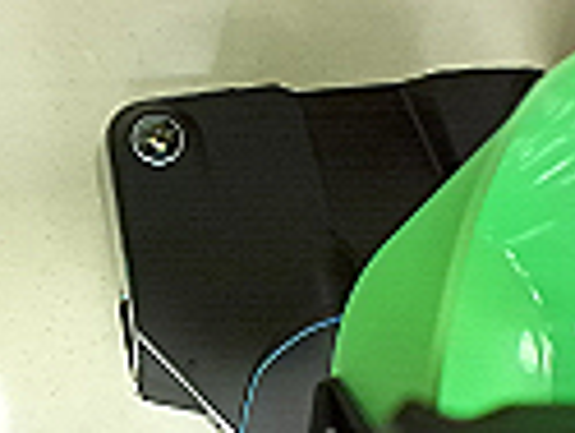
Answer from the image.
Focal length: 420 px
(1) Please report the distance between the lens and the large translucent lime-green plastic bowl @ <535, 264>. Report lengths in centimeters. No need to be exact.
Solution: Its depth is about 19 cm.
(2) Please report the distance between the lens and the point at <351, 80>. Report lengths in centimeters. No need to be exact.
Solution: Its depth is about 86 cm.
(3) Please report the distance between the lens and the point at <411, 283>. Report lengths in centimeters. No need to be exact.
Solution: Its depth is about 12 cm.
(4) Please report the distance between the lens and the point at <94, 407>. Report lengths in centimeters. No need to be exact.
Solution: Its depth is about 64 cm.
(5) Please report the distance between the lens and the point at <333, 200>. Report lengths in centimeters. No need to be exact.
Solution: Its depth is about 50 cm.
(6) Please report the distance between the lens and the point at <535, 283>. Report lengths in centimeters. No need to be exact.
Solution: Its depth is about 19 cm.
